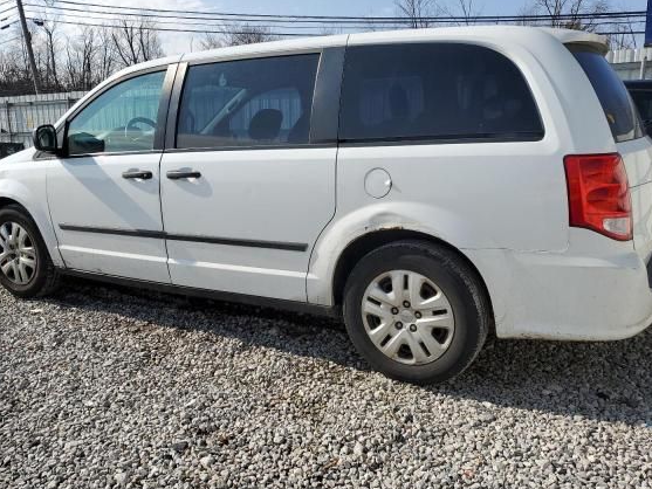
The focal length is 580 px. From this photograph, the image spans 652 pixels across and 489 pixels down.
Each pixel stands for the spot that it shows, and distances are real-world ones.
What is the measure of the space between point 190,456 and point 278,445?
1.25 feet

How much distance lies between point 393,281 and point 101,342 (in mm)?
2036

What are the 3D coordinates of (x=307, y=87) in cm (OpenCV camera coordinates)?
(-10, -87, 320)

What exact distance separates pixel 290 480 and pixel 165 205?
6.34 ft

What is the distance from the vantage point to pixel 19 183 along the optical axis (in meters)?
4.35

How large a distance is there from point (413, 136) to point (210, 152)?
125cm

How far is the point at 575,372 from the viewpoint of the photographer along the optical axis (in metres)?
3.17

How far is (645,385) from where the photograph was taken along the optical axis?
300cm

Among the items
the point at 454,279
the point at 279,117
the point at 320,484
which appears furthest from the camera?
the point at 279,117

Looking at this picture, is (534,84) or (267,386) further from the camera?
(267,386)

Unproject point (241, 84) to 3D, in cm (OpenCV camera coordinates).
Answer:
(-50, -96, 345)

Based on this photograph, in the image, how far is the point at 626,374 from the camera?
312cm

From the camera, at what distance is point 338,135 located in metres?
3.03

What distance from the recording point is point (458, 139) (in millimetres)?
2739

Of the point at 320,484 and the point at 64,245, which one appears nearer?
the point at 320,484

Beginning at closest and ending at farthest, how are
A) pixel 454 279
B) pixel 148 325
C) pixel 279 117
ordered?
pixel 454 279 < pixel 279 117 < pixel 148 325

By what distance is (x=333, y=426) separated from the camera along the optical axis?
2.72 m

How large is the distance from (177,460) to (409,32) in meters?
2.33

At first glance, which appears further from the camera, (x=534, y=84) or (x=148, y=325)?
(x=148, y=325)

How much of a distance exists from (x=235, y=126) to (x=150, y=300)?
6.06 feet

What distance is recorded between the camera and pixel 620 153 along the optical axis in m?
2.59

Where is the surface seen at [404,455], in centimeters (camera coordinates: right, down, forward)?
(34, 90, 248)

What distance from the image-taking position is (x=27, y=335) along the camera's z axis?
12.8 ft
